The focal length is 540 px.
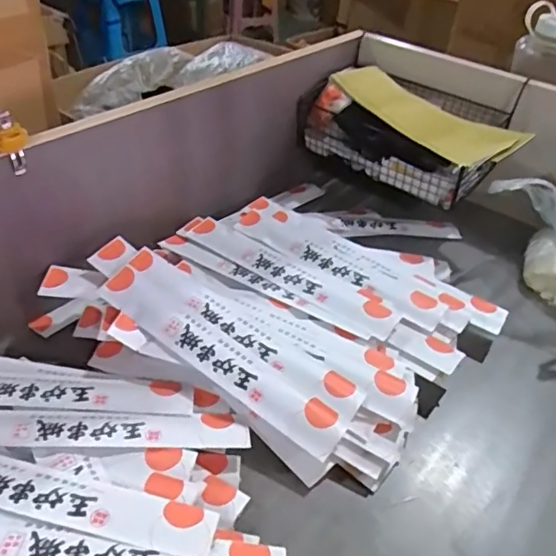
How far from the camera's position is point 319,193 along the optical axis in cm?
84.4

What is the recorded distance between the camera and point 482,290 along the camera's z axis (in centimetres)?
70.5

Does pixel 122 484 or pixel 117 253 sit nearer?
pixel 122 484

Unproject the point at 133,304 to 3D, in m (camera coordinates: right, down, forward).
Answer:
(-0.146, 0.027, 0.546)

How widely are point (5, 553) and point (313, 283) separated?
378mm

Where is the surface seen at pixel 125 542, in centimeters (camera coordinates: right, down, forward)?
(-10.8, 18.8, 38.3)

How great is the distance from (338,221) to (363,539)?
0.445m

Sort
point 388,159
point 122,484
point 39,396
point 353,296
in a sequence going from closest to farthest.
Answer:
point 122,484 → point 39,396 → point 353,296 → point 388,159

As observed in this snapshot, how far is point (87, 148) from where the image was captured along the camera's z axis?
0.555 meters

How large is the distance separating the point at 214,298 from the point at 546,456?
361 millimetres

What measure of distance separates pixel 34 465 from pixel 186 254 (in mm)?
293

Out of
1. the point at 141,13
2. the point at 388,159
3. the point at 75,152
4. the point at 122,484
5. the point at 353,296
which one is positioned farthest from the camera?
the point at 141,13

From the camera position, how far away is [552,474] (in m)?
0.505

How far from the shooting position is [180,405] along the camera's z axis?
0.504 m

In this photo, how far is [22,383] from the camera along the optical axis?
496 millimetres

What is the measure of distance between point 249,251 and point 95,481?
0.312m

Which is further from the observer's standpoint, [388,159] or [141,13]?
[141,13]

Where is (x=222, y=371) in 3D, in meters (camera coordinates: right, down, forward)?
(-0.052, 0.087, 0.506)

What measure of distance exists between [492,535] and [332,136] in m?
0.557

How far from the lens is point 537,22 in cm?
78.3

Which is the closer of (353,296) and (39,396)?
(39,396)

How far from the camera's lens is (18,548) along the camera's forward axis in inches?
14.48

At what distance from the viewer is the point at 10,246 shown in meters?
0.543
